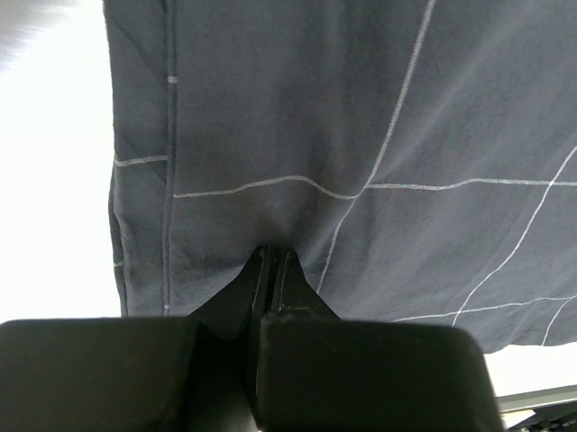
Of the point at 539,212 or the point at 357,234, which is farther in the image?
the point at 539,212

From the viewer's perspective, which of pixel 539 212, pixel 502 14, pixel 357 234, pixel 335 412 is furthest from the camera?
pixel 539 212

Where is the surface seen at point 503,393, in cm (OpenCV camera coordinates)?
(23.5, 19.1, 38.3)

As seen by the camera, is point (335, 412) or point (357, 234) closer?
point (335, 412)

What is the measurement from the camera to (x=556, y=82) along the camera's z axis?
4.82 inches

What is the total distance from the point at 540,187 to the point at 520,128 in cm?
4.0

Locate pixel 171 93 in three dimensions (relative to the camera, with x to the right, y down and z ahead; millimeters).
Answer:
(-31, -34, 95)

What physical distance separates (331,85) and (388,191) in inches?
1.93

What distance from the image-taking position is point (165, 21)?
0.08m

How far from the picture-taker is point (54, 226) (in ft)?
0.38

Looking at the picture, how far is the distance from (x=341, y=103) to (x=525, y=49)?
0.06 meters

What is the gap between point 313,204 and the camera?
0.421ft

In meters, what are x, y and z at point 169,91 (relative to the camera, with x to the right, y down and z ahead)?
(-0.032, -0.034, 0.094)

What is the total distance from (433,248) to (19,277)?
0.17 metres

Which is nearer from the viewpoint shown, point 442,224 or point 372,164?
point 372,164

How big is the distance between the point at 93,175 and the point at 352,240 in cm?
9.7

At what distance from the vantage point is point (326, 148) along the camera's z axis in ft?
0.38

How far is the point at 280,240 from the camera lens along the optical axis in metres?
0.14

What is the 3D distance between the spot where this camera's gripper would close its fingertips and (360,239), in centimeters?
3.7

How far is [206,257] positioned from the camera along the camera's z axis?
0.429 feet

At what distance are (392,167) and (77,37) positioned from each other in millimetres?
101

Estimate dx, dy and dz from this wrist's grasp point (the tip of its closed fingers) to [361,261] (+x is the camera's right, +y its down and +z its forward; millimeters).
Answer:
(37, 2, 3)

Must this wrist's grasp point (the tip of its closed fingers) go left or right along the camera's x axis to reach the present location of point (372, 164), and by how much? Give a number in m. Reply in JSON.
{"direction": "right", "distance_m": 0.035}

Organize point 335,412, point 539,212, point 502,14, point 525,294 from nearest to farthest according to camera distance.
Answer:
point 335,412
point 502,14
point 539,212
point 525,294

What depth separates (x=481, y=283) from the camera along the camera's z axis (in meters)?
0.19

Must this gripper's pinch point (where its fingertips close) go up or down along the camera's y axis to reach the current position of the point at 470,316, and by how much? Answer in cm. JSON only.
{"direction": "down", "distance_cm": 4.2}

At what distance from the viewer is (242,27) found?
0.09 m
